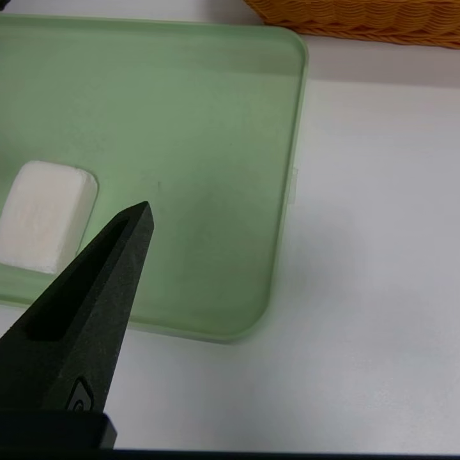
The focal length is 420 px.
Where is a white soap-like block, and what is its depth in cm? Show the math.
Location: (43, 217)
Opposite edges: (25, 269), (62, 165)
Span in pixels = sqrt((62 - 25)^2 + (269 - 165)^2) = 110 px
Actual span: about 8.5 cm
Depth = focal length * actual span / span in pixels = 420 * 8.5 / 110 = 32.5 cm
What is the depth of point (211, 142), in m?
0.350
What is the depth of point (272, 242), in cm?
32.0
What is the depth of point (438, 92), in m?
0.346
